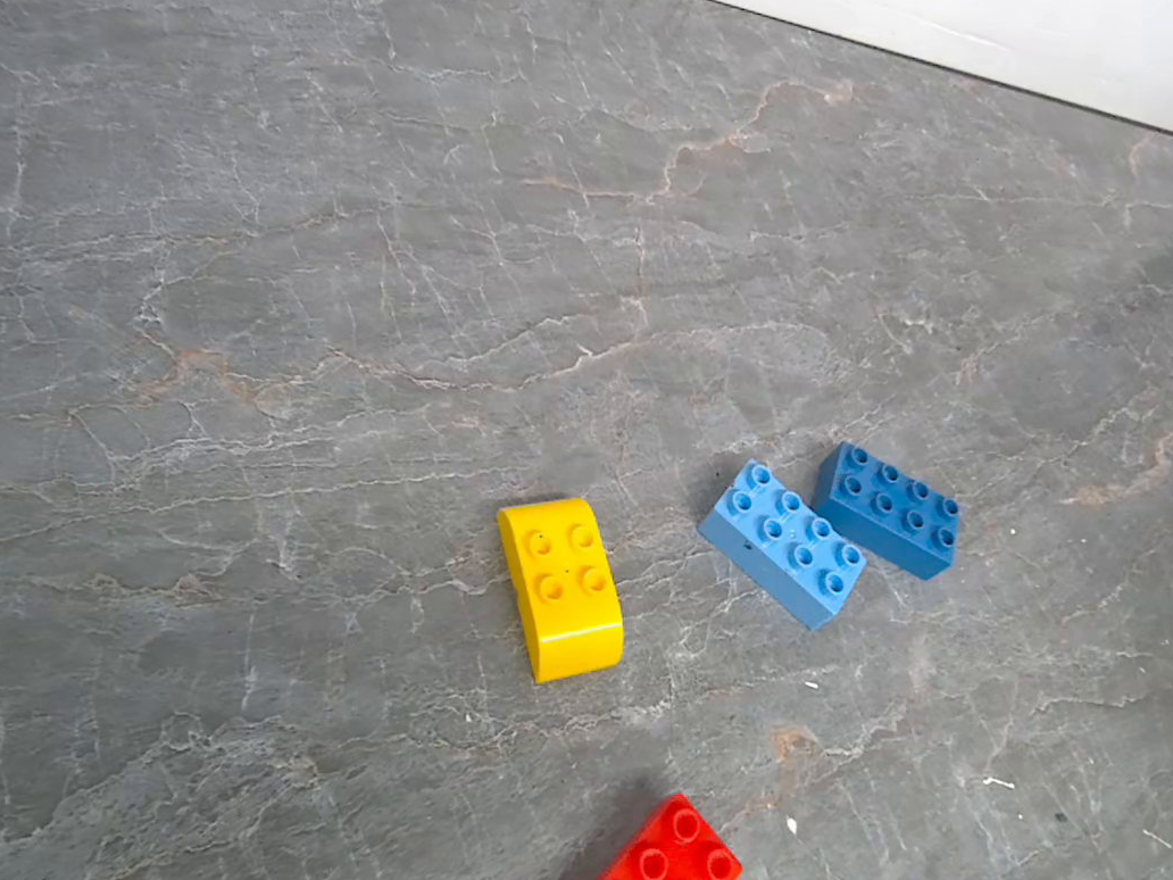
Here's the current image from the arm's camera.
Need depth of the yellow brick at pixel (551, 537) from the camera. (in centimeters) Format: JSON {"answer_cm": 27.4}
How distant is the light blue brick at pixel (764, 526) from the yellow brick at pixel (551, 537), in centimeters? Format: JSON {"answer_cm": 8.7}
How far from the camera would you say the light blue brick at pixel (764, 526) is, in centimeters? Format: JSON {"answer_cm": 30.5}
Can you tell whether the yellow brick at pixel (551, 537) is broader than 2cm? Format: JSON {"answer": true}
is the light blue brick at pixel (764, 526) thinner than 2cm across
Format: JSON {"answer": false}
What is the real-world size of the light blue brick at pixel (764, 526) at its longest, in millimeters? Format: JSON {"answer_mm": 64}
